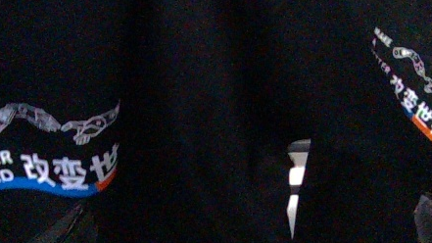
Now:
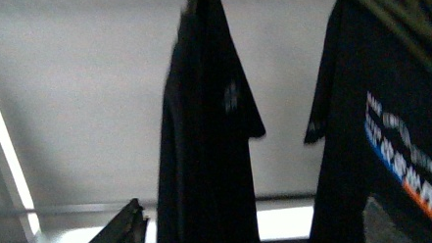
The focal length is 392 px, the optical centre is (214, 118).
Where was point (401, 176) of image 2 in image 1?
[410, 111]
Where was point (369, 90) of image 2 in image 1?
[378, 26]
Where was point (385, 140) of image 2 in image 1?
[394, 77]
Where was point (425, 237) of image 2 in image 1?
on the gripper
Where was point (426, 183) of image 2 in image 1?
out of view
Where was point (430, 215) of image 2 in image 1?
out of view
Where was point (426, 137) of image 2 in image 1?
out of view
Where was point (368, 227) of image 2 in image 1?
on the gripper
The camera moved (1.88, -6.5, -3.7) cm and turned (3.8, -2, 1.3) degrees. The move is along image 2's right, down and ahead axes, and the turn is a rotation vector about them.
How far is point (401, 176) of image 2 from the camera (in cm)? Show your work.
In image 1: (410, 111)
Lens distortion: small
Corrected for the turn = (410, 111) rotated by (-3.8, 2, -1.3) degrees = (428, 132)
Shift in y = 132 - 176 = -44 px
Pixels from centre = 132 - 118 = 14 px
Depth = (focal length · move down - pixels from centre · move ahead) / shift = (392 · (-6.5) - 14 · (-3.7)) / (-44) = (-2548 - (-51.8)) / (-44) = -2496.2 / (-44) = 56.7 cm
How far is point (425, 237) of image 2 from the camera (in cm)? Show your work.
In image 1: it moves with the camera, so can't triangulate
Estimated depth ≈ 8.0 cm
